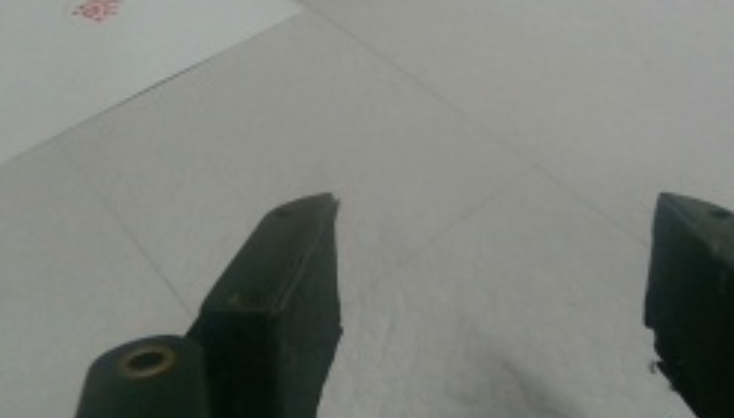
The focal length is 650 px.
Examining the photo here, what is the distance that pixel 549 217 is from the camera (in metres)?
0.159

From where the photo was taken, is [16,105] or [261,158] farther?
[16,105]

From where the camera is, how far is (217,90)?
19.9 cm

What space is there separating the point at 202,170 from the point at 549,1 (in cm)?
13.2

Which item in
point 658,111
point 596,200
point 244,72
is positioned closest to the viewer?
point 596,200

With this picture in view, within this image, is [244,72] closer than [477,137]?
No

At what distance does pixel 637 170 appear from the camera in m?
0.168

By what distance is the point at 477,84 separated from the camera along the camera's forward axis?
19.5 centimetres

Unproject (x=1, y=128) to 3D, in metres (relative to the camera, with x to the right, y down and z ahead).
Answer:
(-0.103, -0.023, 0.194)

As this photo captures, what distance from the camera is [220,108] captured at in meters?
0.194

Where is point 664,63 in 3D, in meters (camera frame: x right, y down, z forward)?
(0.095, -0.046, 0.196)

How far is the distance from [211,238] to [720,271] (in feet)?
0.394

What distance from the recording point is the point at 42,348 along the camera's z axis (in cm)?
14.7

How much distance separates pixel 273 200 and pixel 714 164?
0.119 metres

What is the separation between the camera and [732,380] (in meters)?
0.072

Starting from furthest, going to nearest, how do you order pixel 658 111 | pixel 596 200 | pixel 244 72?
pixel 244 72, pixel 658 111, pixel 596 200

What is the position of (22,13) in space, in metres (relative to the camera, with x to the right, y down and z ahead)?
(-0.117, -0.067, 0.232)

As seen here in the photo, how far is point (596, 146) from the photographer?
174 millimetres

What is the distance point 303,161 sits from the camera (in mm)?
178

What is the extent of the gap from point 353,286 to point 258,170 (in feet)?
0.152

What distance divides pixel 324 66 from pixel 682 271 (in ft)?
0.470

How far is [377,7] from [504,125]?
0.235 feet
